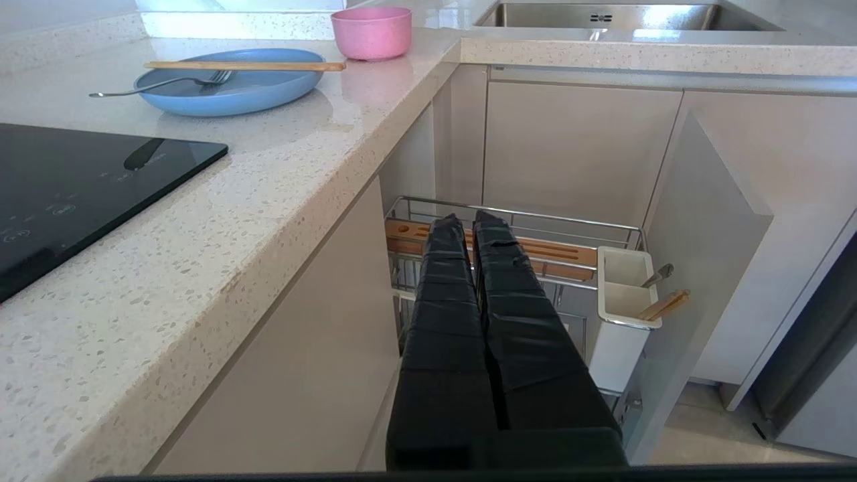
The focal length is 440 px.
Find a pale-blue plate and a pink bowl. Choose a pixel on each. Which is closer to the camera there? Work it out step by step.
Pale-blue plate: pixel (234, 97), depth ≈ 42.2 cm
Pink bowl: pixel (371, 31), depth ≈ 57.8 cm
Comparison: 42.2 < 57.8
Closer: pale-blue plate
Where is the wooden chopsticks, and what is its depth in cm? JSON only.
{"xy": [244, 66], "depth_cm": 48.0}
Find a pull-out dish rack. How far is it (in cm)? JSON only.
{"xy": [556, 249], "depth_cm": 69.7}
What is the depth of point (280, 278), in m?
0.278
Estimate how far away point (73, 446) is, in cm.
15.9
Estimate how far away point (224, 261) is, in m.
0.244
